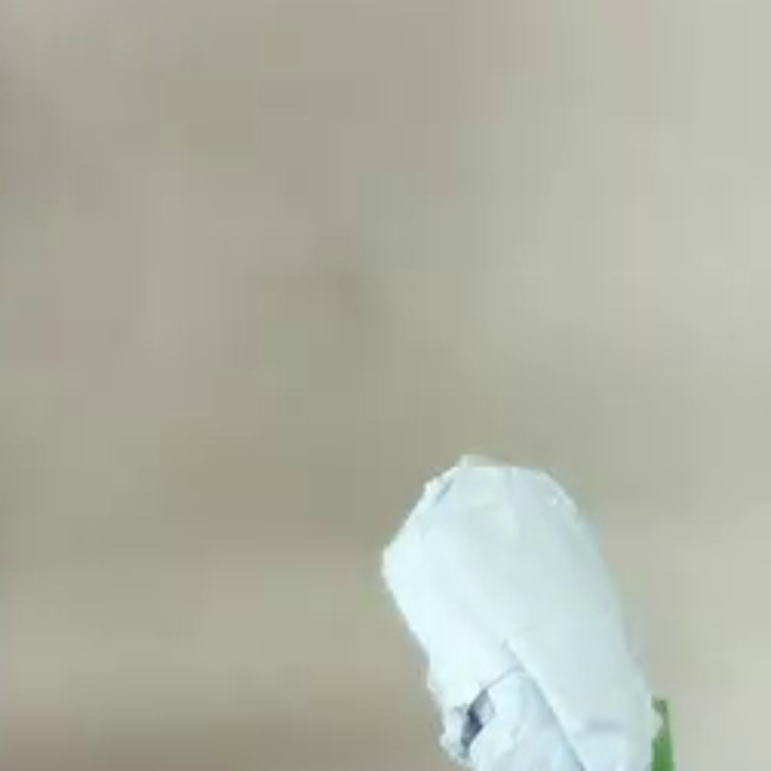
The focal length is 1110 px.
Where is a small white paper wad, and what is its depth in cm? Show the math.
Pixel: (517, 692)
Opposite edges: (443, 734), (643, 665)
Apparent span = sqrt((643 - 443)^2 + (734 - 665)^2) = 212 px
True span: about 2.3 cm
Depth = focal length * true span / apparent span = 1110 * 2.3 / 212 = 12.0 cm
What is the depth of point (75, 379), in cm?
19.3
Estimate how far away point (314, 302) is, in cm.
19.0
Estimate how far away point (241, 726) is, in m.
0.232
